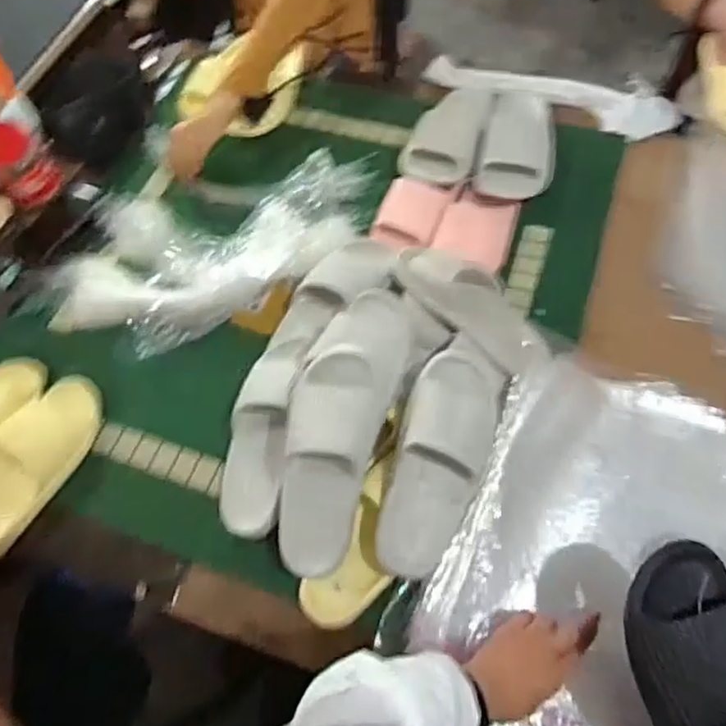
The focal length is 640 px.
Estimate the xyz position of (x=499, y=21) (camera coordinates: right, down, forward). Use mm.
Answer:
(459, -1143, 2047)

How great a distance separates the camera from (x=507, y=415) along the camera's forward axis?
76.7 cm

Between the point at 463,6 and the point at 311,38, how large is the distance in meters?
1.066

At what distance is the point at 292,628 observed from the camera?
78.9 cm

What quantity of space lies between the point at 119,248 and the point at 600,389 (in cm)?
73.3

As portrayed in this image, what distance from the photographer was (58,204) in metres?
1.059

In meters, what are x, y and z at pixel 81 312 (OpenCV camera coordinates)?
(-0.416, -0.078, 0.959)

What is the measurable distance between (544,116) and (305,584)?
0.788 m

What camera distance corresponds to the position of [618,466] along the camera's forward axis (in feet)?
2.563

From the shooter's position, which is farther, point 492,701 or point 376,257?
point 376,257

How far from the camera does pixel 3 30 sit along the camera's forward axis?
137.7cm

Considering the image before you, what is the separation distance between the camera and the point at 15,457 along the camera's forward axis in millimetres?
835

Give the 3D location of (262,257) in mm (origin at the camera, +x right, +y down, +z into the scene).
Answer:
(-148, -157, 939)

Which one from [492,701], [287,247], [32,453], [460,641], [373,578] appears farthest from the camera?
[287,247]

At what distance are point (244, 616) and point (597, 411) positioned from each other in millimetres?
498

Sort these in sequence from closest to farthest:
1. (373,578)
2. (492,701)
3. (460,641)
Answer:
(492,701), (460,641), (373,578)

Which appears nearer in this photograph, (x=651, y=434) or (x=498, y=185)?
(x=651, y=434)

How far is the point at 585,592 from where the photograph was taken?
0.710m

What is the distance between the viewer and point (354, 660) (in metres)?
0.487

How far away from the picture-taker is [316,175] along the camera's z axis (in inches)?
37.93

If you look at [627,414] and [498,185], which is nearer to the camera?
[627,414]

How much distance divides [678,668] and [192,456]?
1.981ft

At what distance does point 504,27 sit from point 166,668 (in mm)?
2050
